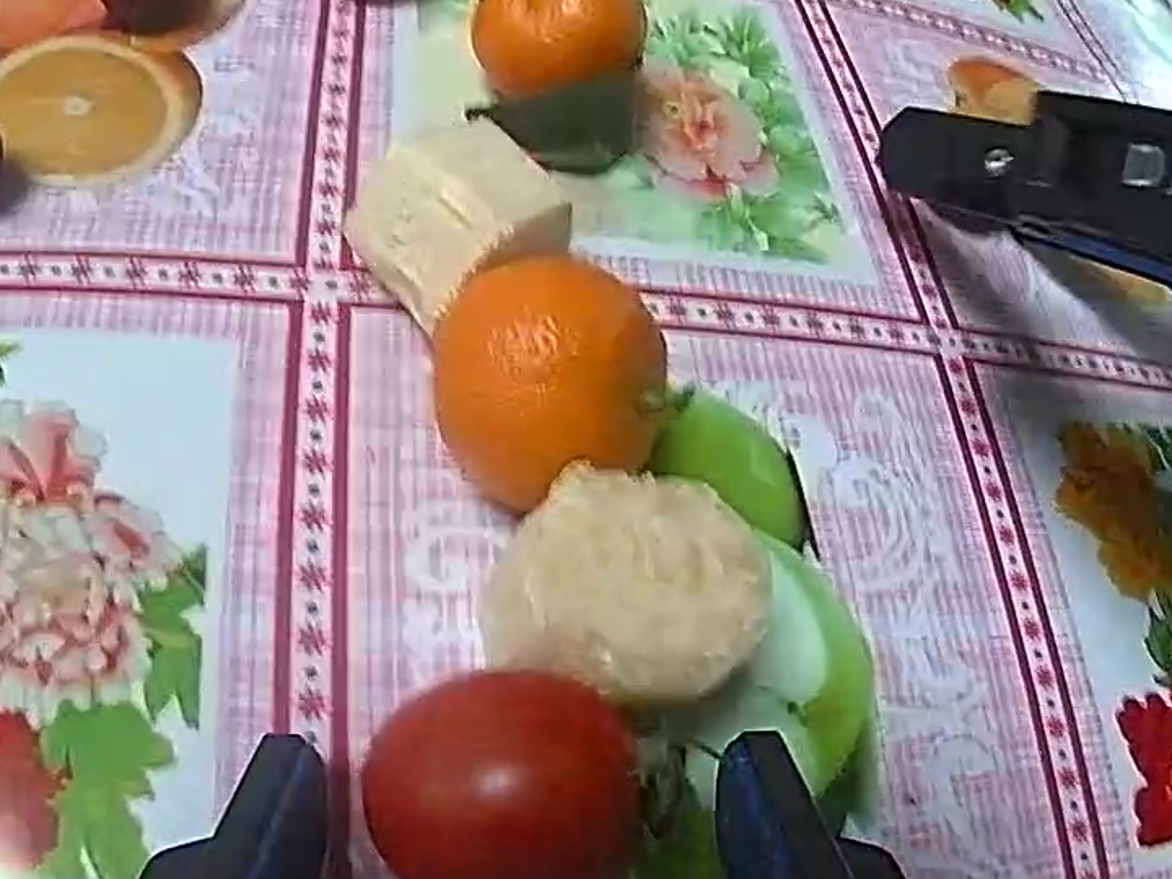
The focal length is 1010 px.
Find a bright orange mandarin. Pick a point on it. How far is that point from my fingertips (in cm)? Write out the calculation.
Where the fingertips would meet: pixel (517, 759), depth: about 13.1 cm
Bright orange mandarin: pixel (549, 380), depth: about 12.8 cm
Ahead = object depth - fingertip depth = 12.8 - 13.1 = -0.3 cm
Right of the fingertips: about 0.4 cm
Down from the fingertips: about -5.0 cm
Straight-line distance = sqrt(ahead^2 + right^2 + down^2) = sqrt((-0.3)^2 + 0.4^2 + (-5.0)^2) = 5.0 cm
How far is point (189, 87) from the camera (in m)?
0.178
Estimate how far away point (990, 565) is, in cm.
16.6
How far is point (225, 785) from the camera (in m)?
0.123
